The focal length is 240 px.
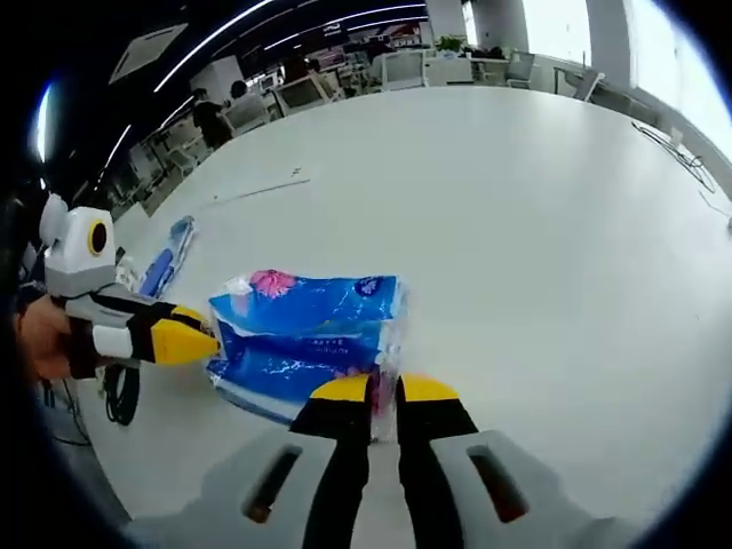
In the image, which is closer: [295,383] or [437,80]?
[295,383]

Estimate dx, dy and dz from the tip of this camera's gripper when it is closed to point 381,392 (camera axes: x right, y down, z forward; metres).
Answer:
(-0.010, 0.010, -0.014)

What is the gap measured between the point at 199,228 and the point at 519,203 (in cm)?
46.1

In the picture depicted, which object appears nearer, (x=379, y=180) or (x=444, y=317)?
(x=444, y=317)

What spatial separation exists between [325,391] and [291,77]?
2395 millimetres

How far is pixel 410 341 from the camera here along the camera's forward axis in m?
0.144

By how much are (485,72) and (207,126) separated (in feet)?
11.952

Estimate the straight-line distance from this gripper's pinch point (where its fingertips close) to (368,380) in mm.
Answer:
29

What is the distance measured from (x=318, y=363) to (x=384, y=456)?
0.067 metres

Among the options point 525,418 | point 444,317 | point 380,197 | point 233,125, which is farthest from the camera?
point 233,125

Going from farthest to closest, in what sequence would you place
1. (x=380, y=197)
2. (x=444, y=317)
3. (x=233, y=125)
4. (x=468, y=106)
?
(x=233, y=125), (x=468, y=106), (x=380, y=197), (x=444, y=317)

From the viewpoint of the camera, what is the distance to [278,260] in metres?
0.219

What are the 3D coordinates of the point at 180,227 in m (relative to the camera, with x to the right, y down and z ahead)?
(-0.331, -0.066, 0.297)

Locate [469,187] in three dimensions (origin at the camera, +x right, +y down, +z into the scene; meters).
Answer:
(0.094, -0.083, 0.229)

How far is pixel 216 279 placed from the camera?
22.5cm

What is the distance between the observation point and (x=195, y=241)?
29.9 centimetres

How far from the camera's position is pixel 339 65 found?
222.4 centimetres

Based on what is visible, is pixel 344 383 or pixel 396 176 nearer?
pixel 344 383

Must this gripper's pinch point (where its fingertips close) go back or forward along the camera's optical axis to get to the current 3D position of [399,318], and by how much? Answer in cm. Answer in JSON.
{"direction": "forward", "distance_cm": 2.5}

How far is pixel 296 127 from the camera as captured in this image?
22.58 inches

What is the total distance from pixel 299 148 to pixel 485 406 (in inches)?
19.69

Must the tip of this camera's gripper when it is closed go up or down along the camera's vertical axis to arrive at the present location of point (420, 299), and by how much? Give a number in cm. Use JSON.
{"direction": "up", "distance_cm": 3.3}

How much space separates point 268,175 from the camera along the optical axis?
37.2 cm

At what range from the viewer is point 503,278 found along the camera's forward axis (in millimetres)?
156

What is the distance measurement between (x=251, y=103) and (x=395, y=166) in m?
2.861

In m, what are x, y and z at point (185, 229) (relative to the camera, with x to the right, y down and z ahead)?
(-0.307, -0.059, 0.289)

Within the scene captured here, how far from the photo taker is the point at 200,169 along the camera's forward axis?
2.186 feet
